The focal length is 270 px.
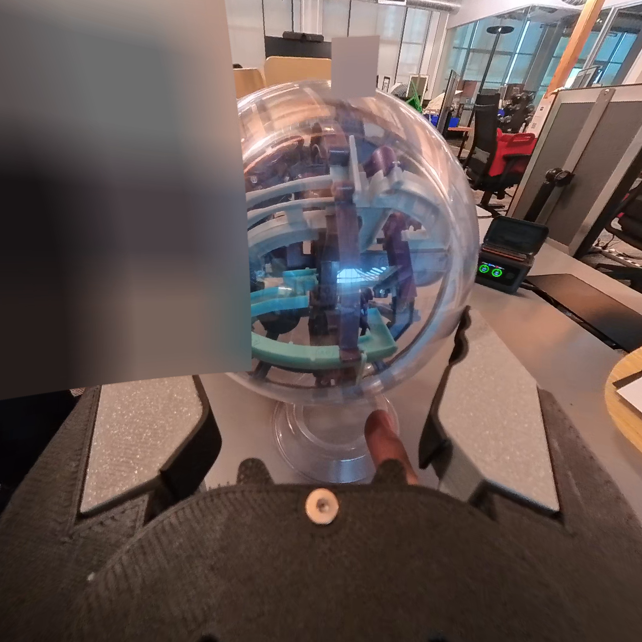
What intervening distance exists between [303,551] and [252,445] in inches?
7.60

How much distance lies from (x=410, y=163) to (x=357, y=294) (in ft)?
0.17

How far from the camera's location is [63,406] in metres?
0.25

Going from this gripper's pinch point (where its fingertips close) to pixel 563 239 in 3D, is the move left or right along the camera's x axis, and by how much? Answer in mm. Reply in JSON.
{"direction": "right", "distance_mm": 568}

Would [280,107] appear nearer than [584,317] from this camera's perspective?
Yes

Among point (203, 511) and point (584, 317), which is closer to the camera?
point (203, 511)

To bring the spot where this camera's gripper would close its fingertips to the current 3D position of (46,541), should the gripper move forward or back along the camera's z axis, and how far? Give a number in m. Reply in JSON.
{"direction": "back", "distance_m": 0.105}

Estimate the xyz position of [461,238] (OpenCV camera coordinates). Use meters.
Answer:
(0.054, -0.032, 0.104)

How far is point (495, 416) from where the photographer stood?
72 millimetres

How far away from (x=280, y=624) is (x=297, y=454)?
18.9 centimetres

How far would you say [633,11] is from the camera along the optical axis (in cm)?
454.9

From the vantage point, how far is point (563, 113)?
611 millimetres

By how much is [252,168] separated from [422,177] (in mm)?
64

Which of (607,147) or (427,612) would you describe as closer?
(427,612)

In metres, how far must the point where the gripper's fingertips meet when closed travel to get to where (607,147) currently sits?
0.76

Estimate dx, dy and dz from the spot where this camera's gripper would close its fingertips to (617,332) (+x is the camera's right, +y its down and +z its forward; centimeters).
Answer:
(39.0, 2.9, 20.2)

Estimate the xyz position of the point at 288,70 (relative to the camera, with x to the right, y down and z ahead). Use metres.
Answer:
(-0.147, -1.130, 1.213)

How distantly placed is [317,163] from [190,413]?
93 millimetres

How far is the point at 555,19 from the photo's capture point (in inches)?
195.65

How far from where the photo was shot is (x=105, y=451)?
0.204 feet

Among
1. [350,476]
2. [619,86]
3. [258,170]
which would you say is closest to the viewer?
[258,170]

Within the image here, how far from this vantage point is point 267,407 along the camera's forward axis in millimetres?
246

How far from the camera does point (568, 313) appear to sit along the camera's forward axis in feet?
1.28

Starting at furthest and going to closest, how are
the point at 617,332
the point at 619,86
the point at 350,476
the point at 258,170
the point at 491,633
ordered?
the point at 619,86
the point at 617,332
the point at 350,476
the point at 258,170
the point at 491,633

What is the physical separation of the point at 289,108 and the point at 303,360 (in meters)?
0.10

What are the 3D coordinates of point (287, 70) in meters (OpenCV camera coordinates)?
(-0.151, -1.128, 1.214)

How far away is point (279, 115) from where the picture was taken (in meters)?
0.10
